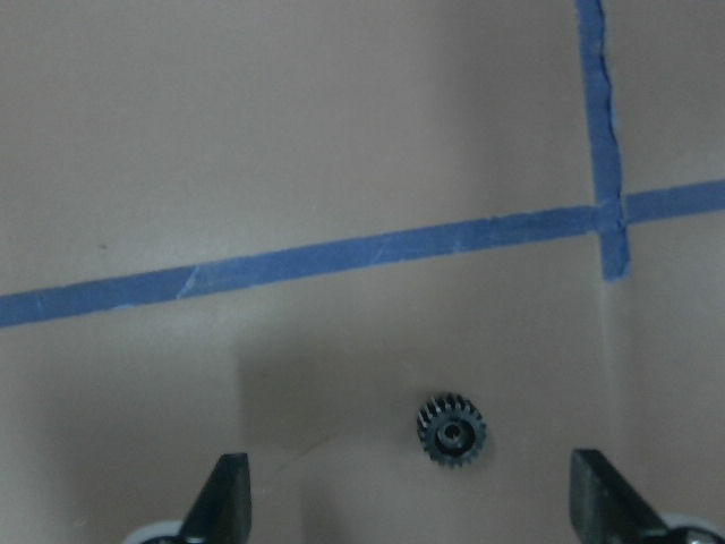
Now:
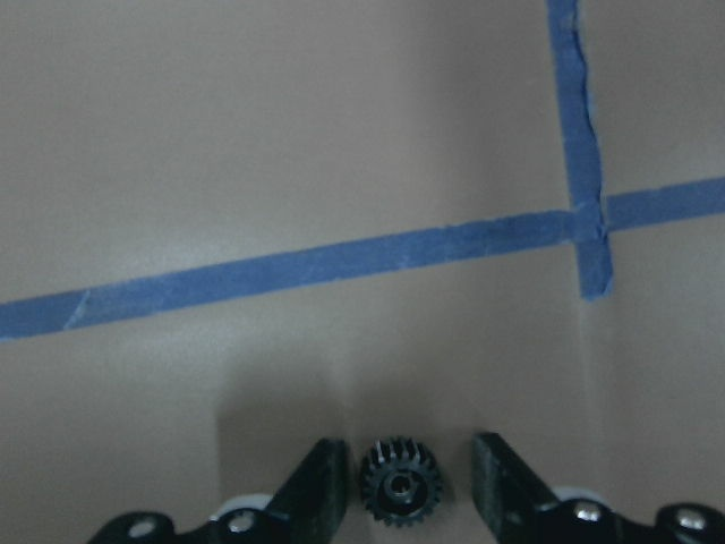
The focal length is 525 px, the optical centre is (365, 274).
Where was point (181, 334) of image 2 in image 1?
[272, 304]
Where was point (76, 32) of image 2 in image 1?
[193, 53]
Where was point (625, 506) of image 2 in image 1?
[636, 454]
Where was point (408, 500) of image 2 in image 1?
[459, 444]
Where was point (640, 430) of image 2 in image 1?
[650, 390]
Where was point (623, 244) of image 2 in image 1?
[639, 235]
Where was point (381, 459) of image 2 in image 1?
[438, 410]
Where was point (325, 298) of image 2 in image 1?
[391, 276]
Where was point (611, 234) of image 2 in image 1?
[628, 226]
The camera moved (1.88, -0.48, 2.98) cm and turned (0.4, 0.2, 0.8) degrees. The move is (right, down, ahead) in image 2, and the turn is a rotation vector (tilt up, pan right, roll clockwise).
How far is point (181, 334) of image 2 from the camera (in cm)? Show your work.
Match in image 1: (272, 304)
Lens distortion: small
Corrected for the turn = (272, 304) rotated by (-0.4, -0.2, -0.8) degrees = (271, 309)
Parallax in x = 271 - 181 = 90 px
Pixels from centre = 271 - 365 = -94 px
Depth = (focal length * move right - pixels from centre * move ahead) / parallax = (525 * 1.88 - (-94) * 2.98) / 90 = (987 - (-280.12)) / 90 = 1267.12 / 90 = 14.1 cm
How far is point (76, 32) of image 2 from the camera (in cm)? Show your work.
Match in image 1: (193, 53)
Lens distortion: small
Corrected for the turn = (193, 53) rotated by (-0.4, -0.2, -0.8) degrees = (188, 59)
Parallax in x = 188 - 76 = 112 px
Pixels from centre = 188 - 365 = -177 px
Depth = (focal length * move right - pixels from centre * move ahead) / parallax = (525 * 1.88 - (-177) * 2.98) / 112 = (987 - (-527.46)) / 112 = 1514.46 / 112 = 13.5 cm
